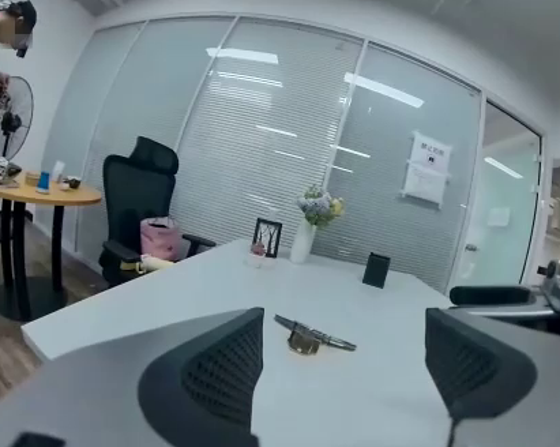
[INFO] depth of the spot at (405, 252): 47 in
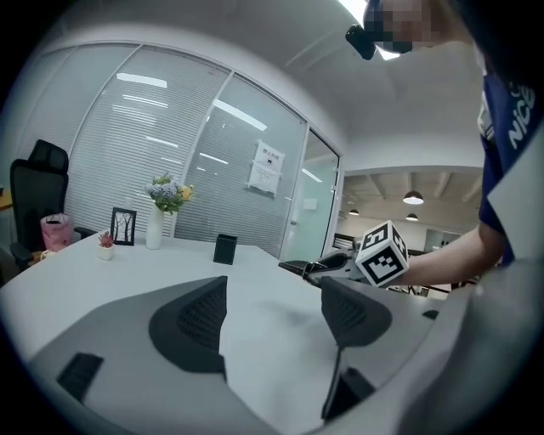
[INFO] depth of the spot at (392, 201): 124 in
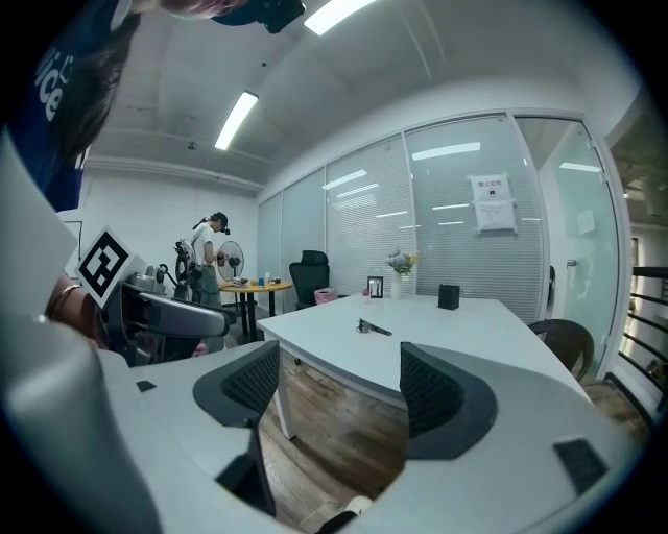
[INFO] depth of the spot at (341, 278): 72 in
